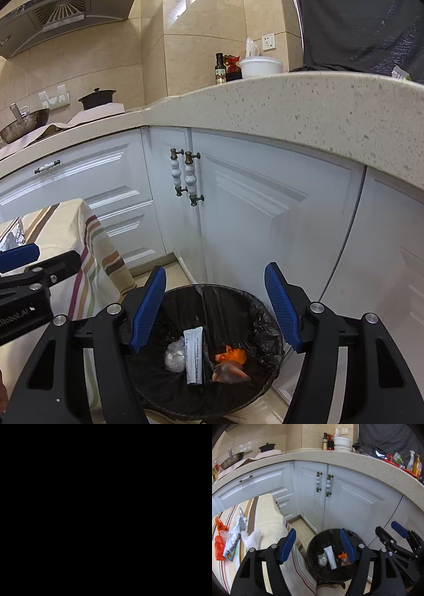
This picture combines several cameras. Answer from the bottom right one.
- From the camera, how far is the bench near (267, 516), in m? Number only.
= 0.219
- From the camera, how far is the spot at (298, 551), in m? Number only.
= 0.260
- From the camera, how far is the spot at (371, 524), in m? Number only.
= 0.283
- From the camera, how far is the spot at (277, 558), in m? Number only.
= 0.060
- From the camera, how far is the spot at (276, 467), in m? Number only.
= 0.524
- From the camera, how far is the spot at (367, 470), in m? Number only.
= 0.194
